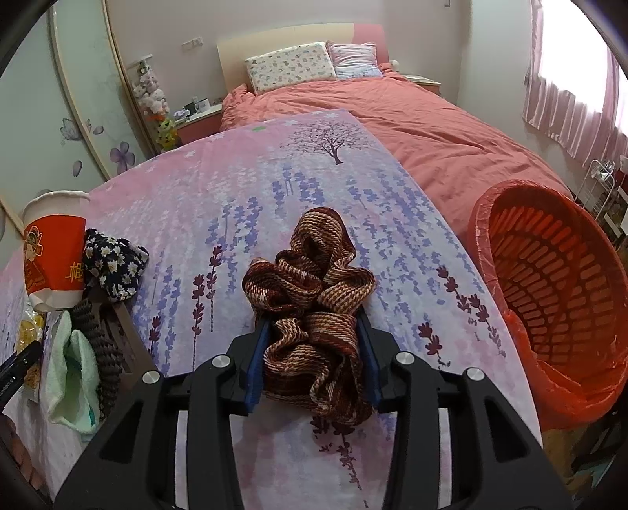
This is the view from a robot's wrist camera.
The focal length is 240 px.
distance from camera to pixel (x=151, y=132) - 1611 mm
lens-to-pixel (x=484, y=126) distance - 899 mm
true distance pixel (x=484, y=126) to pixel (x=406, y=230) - 1282 mm
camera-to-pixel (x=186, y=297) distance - 150 mm
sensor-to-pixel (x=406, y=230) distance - 168 mm
